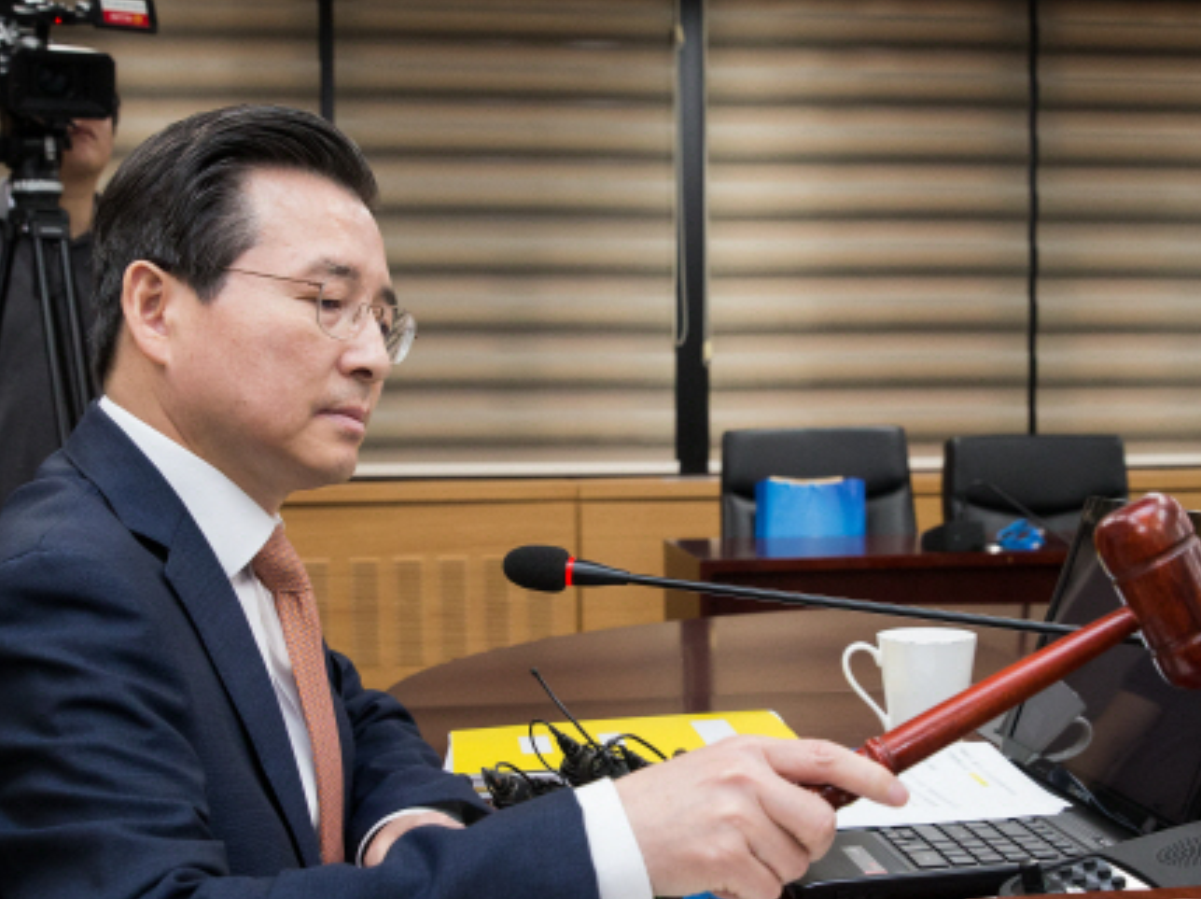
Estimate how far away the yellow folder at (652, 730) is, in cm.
157.8
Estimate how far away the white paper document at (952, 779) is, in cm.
131.2
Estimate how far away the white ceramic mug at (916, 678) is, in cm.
154.0
